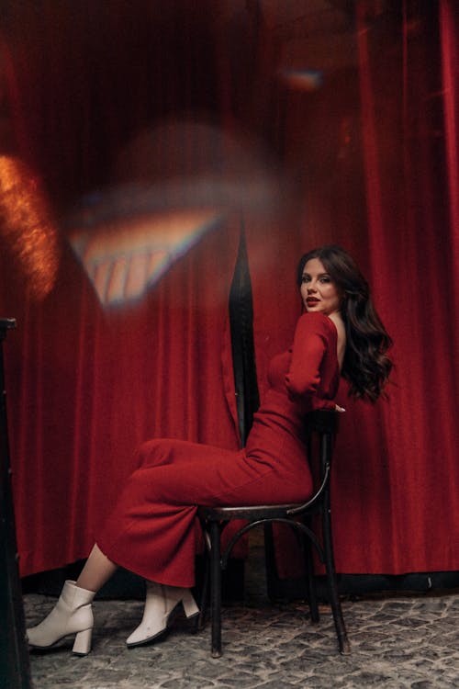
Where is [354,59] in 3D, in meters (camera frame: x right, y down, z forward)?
(0.58, -1.32, 3.29)

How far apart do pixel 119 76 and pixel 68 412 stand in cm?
159

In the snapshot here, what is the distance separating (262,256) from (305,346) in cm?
88

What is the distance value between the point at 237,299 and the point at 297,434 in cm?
87

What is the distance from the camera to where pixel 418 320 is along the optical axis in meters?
3.27

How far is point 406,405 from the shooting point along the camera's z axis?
3.23 m

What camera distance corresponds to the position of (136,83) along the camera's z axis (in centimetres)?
332

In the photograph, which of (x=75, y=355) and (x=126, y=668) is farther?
(x=75, y=355)

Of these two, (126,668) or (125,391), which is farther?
(125,391)

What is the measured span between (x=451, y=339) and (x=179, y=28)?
192cm

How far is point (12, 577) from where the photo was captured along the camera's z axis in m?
1.89

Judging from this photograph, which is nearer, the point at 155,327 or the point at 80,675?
the point at 80,675

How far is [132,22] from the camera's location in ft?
10.9

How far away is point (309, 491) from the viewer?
2.57 metres

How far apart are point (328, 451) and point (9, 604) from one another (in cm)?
120

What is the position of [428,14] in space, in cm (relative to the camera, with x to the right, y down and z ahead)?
(93, -154, 332)

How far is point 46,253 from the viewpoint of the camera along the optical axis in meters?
3.30

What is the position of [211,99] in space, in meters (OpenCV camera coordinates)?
(-0.08, -1.14, 3.29)

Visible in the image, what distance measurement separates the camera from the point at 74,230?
3318mm

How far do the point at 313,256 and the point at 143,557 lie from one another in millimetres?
1294

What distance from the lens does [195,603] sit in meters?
2.95
